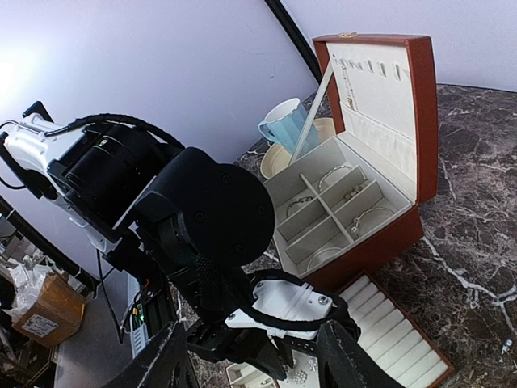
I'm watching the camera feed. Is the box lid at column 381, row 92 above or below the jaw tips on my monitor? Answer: Above.
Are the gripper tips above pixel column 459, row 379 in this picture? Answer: Yes.
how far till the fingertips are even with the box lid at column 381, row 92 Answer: 24.5 centimetres.
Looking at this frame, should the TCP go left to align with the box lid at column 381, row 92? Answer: No.
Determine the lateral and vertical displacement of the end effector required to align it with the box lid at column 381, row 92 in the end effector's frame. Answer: Right by 15.1 centimetres, up by 7.2 centimetres.
